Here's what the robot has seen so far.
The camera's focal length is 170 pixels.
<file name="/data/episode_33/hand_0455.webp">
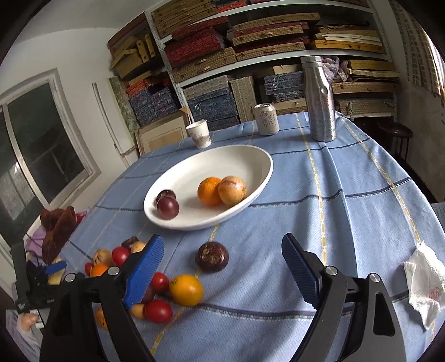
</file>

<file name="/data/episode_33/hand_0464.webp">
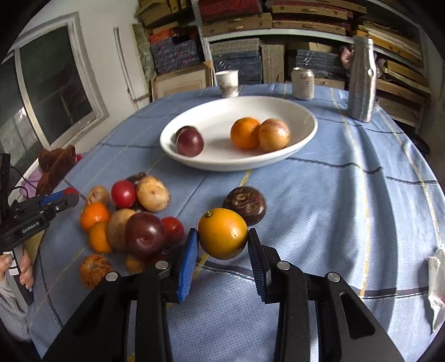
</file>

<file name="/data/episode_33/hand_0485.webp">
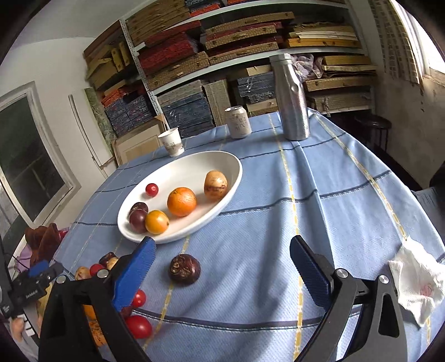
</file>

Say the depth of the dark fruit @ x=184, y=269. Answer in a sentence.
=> I'd estimate 7.0 in.
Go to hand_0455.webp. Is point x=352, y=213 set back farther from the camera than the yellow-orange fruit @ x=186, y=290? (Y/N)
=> Y
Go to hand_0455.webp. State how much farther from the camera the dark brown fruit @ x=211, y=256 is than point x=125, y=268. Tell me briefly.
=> by 4.6 in
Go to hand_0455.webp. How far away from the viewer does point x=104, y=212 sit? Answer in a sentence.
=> Point x=104, y=212 sits about 16.9 in away.
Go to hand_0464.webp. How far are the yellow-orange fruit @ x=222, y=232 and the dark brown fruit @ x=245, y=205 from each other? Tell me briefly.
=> Around 2.1 in, point to point.
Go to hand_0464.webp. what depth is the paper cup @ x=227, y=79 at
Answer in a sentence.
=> The paper cup @ x=227, y=79 sits about 17.2 in away.
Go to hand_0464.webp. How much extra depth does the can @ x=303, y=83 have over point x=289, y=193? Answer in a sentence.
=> I'd say 6.9 in.
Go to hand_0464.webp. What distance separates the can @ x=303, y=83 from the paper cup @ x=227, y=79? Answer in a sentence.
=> That's roughly 8.7 in.
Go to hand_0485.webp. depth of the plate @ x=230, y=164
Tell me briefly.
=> About 12.8 in from the camera.
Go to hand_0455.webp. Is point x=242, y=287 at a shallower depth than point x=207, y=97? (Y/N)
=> Y
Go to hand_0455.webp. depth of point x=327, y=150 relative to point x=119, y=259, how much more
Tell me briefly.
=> 4.6 in, approximately.
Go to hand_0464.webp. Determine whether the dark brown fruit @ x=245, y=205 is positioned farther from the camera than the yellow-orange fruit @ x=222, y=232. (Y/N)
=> Y
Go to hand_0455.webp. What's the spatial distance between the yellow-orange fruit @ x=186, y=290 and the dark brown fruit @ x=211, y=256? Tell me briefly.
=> Around 2.0 in.
